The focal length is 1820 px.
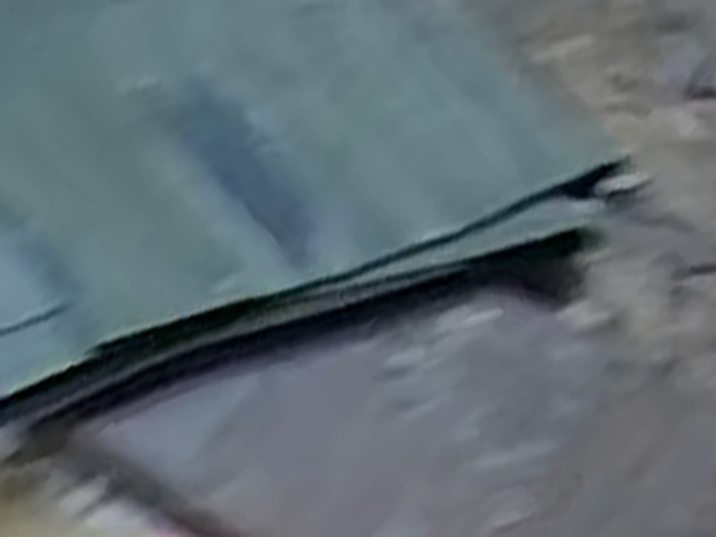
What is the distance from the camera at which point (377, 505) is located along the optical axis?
331mm

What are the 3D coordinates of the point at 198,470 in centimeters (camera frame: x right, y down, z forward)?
(-2.9, 3.7, 33.0)

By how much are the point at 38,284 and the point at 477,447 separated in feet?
0.290

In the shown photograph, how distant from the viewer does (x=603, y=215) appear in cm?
41.0

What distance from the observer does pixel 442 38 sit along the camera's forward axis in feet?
1.331

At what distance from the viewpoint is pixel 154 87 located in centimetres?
38.9

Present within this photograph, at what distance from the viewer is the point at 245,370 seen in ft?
1.129

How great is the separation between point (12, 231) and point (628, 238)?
13.7cm

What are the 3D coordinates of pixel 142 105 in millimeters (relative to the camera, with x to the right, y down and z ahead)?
(-45, -34, 383)

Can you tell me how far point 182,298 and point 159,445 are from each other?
0.100ft

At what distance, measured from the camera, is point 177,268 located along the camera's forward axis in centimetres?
35.1

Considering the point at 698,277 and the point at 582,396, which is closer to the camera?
the point at 582,396

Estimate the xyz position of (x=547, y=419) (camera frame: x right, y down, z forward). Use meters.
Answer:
(0.036, 0.029, 0.351)

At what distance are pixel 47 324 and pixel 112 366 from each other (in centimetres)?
1.5

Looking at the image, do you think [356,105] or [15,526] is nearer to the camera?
[15,526]

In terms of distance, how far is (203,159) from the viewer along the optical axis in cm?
37.1

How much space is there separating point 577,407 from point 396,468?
0.041m

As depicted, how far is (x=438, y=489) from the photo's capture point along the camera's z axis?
335 millimetres

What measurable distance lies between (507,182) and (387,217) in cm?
2.8

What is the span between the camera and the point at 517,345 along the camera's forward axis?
364 mm

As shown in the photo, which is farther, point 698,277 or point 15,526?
point 698,277
